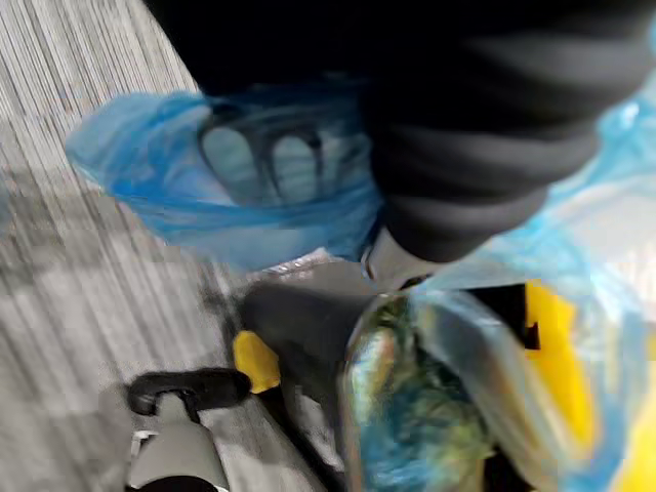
(1) What's the depth to the spot at pixel [16, 42]?
Solution: 42.1 cm
(2) Depth estimate for the spot at pixel [40, 339], please.
Solution: 45.7 cm
(3) Along the viewing direction, how far away is the spot at pixel [338, 247]?
Solution: 11.0 cm
(4) how far away is the spot at pixel [251, 233] from the camera in this shot
Solution: 11.7 cm
(5) Please report the distance between the lens and the spot at pixel [24, 235].
Solution: 44.4 cm
(6) Compute the norm of the vector from the spot at pixel [640, 138] to the spot at pixel [251, 233].
Solution: 11.5 cm
